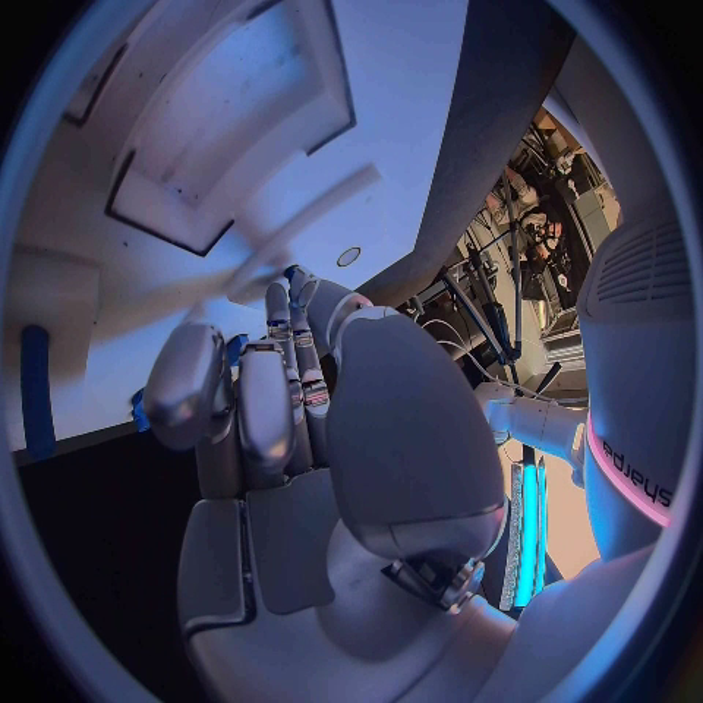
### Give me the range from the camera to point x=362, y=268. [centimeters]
20.5

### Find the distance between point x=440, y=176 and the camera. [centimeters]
12.7

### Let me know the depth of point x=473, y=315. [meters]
0.560

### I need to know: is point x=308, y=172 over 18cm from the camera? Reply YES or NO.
NO

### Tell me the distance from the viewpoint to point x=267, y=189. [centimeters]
7.2

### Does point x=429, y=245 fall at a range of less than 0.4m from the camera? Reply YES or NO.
YES

